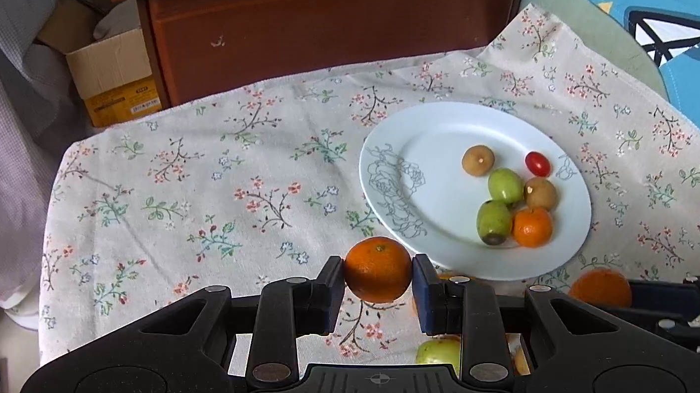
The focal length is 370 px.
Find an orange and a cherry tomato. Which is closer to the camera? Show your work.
Orange: at (377, 269), depth ≈ 14.5 cm
Cherry tomato: at (537, 163), depth ≈ 31.8 cm
Comparison: 14.5 < 31.8
Closer: orange
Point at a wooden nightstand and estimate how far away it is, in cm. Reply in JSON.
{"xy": [330, 6], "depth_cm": 35.0}
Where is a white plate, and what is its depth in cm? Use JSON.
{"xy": [430, 140], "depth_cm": 34.6}
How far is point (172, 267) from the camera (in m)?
0.230
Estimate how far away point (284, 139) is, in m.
0.333
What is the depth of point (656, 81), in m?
0.305
